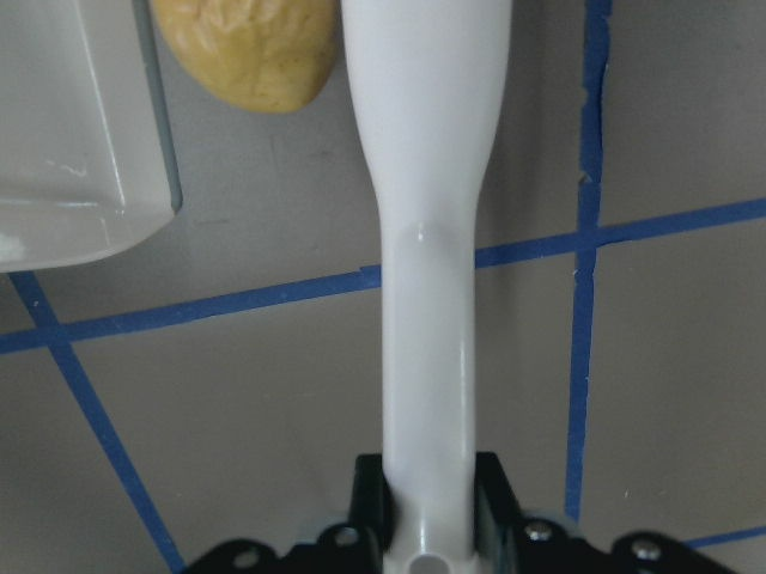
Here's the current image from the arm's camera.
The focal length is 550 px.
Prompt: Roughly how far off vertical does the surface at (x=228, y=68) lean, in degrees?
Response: About 69 degrees

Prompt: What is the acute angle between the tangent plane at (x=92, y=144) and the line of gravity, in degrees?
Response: About 85 degrees

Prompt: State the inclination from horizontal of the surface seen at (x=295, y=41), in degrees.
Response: About 30 degrees

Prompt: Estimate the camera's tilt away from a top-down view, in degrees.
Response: About 29 degrees

